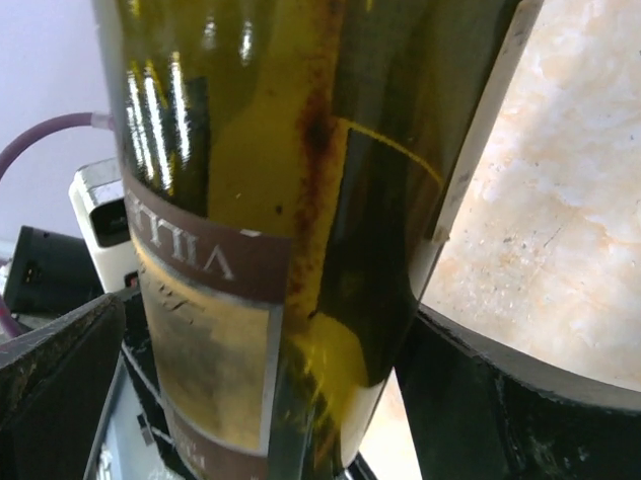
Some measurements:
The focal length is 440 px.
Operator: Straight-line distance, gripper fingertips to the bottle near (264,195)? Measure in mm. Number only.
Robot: 86
